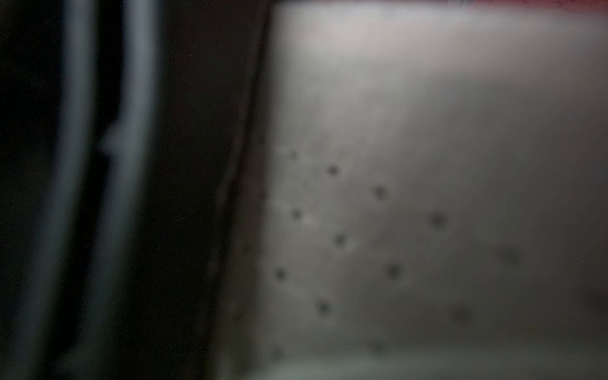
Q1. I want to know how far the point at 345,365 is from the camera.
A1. Close to 2.0cm.

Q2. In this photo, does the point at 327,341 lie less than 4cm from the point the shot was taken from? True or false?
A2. True.

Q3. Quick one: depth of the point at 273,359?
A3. About 2.2cm.

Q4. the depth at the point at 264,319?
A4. 2.2cm from the camera.

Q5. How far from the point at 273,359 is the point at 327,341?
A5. Looks like 0.6cm.

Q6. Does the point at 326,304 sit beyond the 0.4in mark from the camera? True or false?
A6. True.

